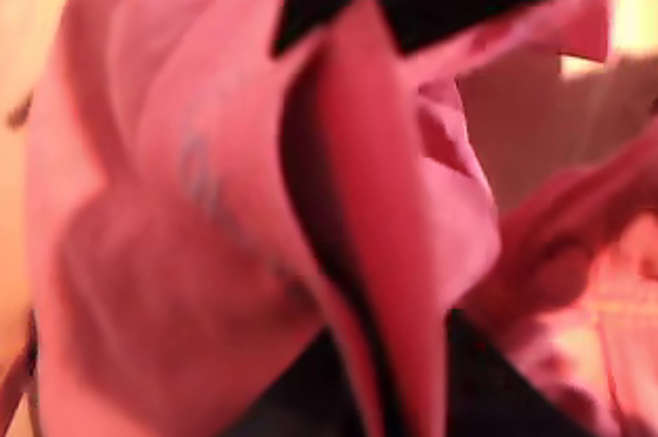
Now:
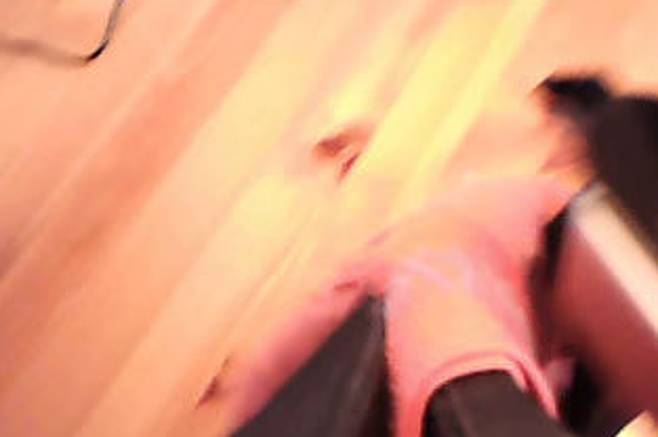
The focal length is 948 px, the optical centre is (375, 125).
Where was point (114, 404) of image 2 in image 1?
out of view
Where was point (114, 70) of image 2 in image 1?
out of view
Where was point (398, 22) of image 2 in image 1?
out of view
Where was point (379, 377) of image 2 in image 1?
on the gripper
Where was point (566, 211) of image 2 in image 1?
moved
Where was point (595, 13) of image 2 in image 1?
out of view
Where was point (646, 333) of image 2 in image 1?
moved
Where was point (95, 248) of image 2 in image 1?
out of view
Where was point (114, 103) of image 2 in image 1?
out of view
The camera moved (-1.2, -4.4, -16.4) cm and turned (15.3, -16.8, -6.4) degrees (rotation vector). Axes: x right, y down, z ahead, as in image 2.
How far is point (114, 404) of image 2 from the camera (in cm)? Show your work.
Same point in image 1: out of view, so can't triangulate
Depth ≈ 49.4 cm
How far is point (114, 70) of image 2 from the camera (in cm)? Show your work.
Same point in image 1: out of view, so can't triangulate
Depth ≈ 59.0 cm
